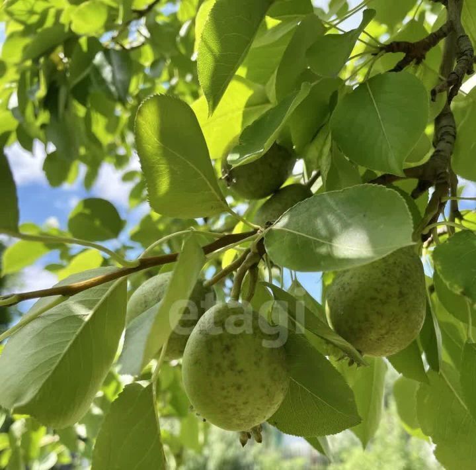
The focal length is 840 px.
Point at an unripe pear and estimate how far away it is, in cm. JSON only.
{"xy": [235, 368], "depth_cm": 34.9}
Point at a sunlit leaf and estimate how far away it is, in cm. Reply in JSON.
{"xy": [341, 230], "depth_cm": 31.6}
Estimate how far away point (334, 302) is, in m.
0.389
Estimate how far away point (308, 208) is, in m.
0.338
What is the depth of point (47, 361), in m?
0.352
